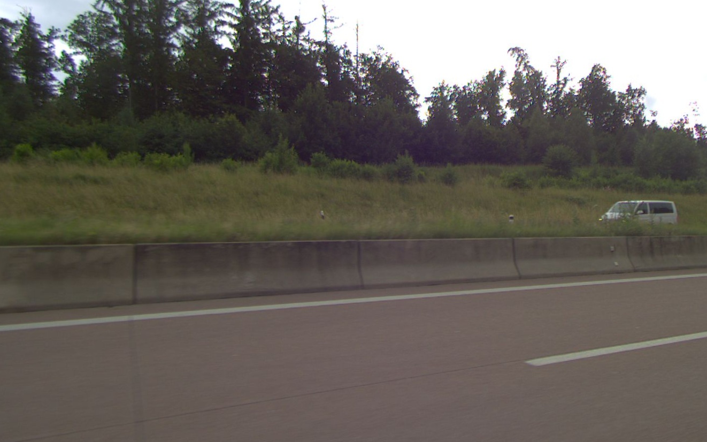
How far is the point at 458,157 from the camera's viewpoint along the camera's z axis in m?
76.0

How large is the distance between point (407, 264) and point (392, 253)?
0.37m

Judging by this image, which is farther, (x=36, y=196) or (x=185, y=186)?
(x=185, y=186)

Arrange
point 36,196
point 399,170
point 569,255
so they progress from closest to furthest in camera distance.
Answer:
1. point 569,255
2. point 36,196
3. point 399,170

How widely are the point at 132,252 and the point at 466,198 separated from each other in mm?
35319

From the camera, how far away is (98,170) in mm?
32947

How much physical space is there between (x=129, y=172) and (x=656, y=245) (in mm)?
30145

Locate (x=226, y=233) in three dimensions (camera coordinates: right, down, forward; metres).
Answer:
(-2.01, 0.18, 8.83)

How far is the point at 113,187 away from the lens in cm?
3186

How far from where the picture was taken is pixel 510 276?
10.3m

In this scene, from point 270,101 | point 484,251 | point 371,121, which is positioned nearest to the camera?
point 484,251

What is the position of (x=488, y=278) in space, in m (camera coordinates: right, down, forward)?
(2.64, 1.08, 10.08)

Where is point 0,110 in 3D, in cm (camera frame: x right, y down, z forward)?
(-3342, -1024, 5439)

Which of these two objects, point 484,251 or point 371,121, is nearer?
point 484,251

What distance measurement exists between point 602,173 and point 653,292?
5312 cm

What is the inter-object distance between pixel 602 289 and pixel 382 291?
151 inches

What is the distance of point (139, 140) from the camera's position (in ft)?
192

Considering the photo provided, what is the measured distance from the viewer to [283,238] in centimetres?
895

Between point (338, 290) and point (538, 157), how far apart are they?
6242 centimetres

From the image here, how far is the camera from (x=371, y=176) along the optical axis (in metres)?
42.4

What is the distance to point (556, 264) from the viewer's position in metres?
11.1

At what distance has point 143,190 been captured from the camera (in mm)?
31958

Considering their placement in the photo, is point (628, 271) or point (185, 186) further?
point (185, 186)
